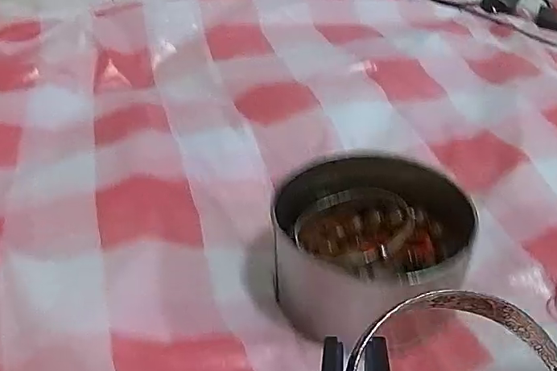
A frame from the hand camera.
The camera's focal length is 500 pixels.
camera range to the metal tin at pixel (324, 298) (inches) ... 8.2
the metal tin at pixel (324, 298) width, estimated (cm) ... 10.4
